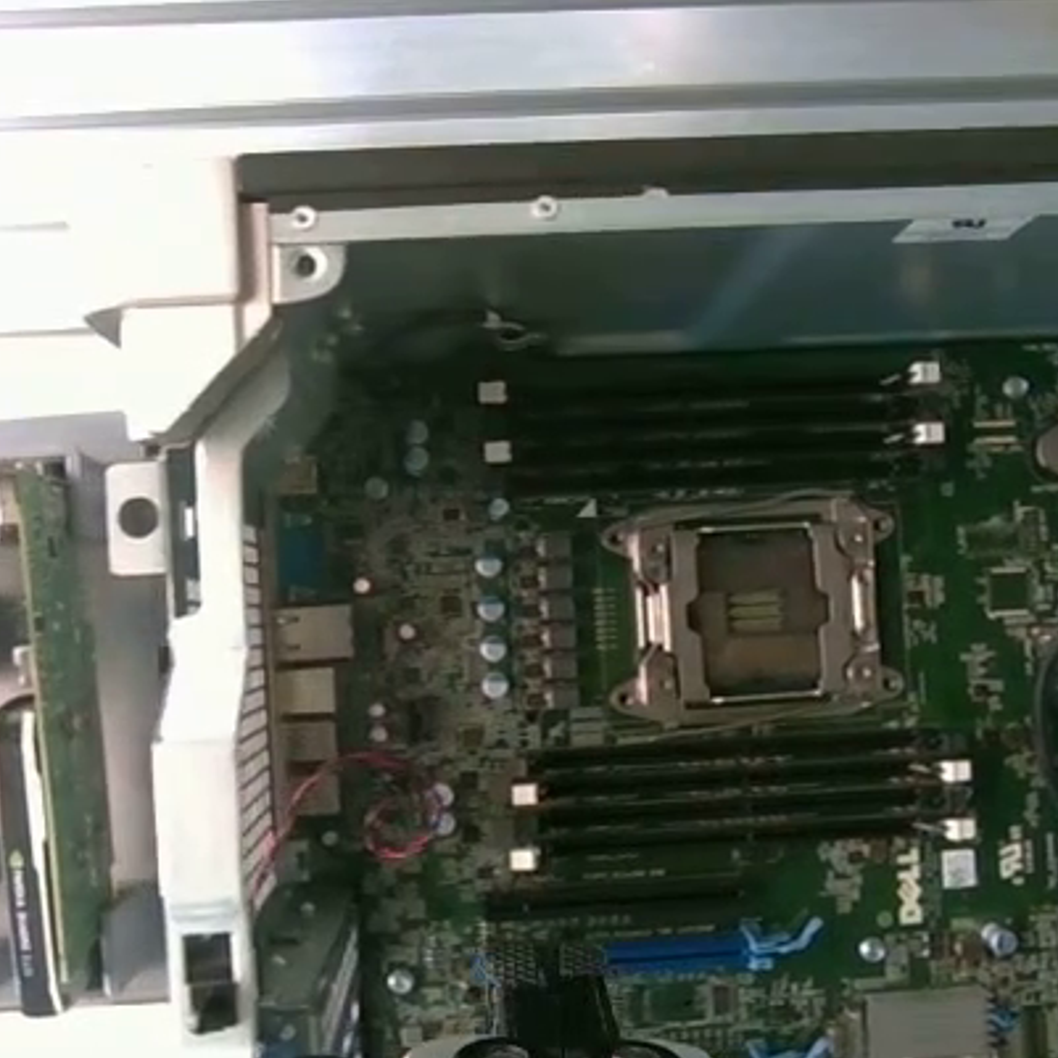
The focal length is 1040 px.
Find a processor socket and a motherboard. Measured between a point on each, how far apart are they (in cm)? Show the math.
Processor socket: pixel (755, 594), depth ≈ 36.0 cm
Motherboard: pixel (658, 642), depth ≈ 35.7 cm
Gap across the image ≈ 3.8 cm
Depth gap = 36.0 − 35.7 = 0.3 cm
Distance = √(gap across the image² + depth gap²) = √(3.8² + 0.3²) = 3.8 cm
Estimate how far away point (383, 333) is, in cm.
31.1
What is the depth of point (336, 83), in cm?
38.5
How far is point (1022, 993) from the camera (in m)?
0.363
